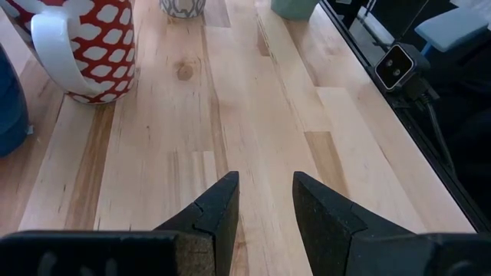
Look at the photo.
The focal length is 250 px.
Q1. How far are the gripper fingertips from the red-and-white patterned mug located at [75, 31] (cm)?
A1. It measures 16.2 cm.

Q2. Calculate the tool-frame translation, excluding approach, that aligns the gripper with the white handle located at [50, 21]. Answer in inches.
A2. Aligning the claw with the white handle located at [50, 21] in the gripper frame takes 4.9 in to the left and 2.8 in up.

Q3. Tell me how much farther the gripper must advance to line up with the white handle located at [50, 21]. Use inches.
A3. 2.4 in from the fingertips.

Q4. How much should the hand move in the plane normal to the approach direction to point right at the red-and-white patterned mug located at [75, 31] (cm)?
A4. It's 12.3 cm to the left and 6.7 cm up.

